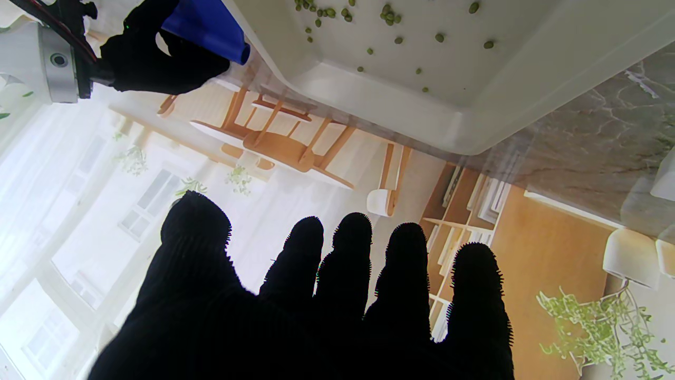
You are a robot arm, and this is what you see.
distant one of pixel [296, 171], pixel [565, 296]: pixel [296, 171]
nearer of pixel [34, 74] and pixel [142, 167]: pixel [34, 74]
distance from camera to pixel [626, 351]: 15 inches
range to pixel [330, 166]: 22 inches
